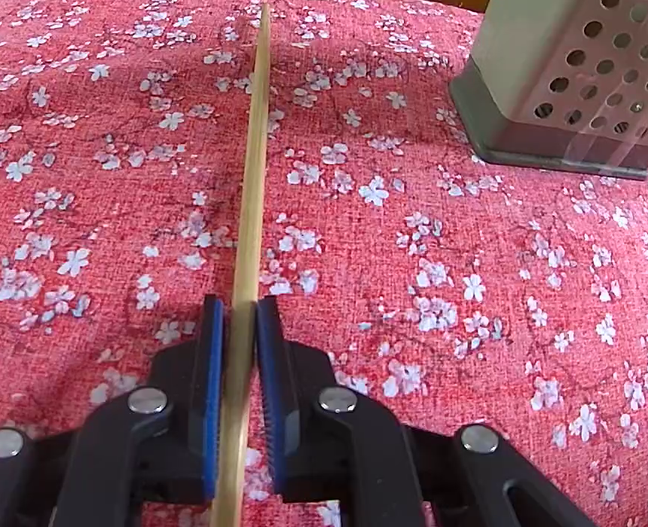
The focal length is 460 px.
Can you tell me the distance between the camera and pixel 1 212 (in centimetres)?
12.3

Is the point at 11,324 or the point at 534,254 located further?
the point at 534,254

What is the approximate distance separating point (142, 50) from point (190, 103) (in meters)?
0.044

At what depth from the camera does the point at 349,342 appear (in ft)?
0.425

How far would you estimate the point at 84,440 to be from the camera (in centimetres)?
6.5

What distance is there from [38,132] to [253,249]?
0.313ft

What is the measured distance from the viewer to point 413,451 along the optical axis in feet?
0.261

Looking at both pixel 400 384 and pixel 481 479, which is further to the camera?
pixel 400 384

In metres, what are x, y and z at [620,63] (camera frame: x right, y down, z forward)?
(0.122, -0.071, 0.144)

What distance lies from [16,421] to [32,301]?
1.39 inches

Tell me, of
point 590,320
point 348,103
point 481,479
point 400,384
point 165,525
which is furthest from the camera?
point 348,103

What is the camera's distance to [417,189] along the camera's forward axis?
6.56 inches

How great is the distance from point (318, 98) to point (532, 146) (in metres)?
0.096

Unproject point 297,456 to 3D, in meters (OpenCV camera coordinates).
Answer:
(-0.003, 0.033, 0.075)

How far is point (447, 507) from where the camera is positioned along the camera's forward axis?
7.1 cm

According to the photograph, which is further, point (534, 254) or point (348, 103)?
point (348, 103)

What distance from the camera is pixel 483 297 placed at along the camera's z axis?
5.78 inches

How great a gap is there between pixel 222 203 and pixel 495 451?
0.356ft

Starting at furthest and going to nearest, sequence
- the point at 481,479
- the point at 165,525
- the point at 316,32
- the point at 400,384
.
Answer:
the point at 316,32
the point at 400,384
the point at 165,525
the point at 481,479

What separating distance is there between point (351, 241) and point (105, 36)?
0.490 ft

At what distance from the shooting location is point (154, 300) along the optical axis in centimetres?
12.2

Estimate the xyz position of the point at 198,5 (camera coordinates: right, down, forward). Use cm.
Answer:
(-6.1, -13.2, 20.6)

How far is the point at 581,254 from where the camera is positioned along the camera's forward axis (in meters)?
0.167
